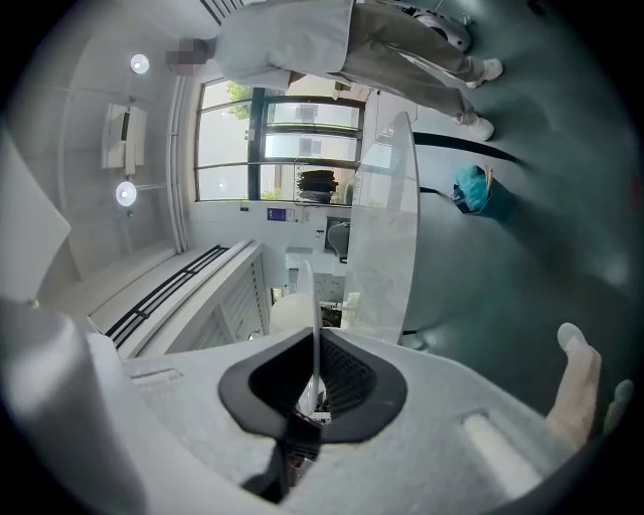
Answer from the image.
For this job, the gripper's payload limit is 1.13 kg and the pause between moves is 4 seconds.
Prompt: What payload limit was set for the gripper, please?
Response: 1.13 kg

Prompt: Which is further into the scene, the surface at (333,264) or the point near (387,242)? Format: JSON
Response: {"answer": "surface at (333,264)"}

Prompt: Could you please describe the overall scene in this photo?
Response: This is a sideways, fisheye view of a bright indoor room with white walls, ceiling lights, a large window and a greenish floor. A person in light-coloured clothes and white shoes stands near a white table-like surface, and a blue-green bin sits on the floor. Part of a pale device with a black fitting fills the side of the view nearest the camera.

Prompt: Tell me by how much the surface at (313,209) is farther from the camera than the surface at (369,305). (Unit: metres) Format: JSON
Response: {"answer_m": 2.89}

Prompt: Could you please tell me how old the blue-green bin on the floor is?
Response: I'm sorry, but the bin's age can't be told from a photo.

